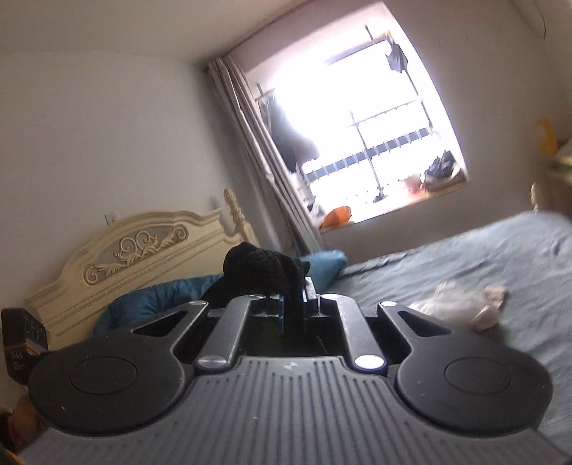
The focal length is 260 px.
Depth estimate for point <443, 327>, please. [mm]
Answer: about 68 mm
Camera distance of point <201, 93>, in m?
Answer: about 2.162 m
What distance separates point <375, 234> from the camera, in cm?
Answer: about 216.5 cm
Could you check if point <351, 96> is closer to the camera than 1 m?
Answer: no
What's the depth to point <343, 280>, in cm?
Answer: about 147.9 cm
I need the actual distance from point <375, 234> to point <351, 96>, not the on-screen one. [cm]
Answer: about 144.8 cm
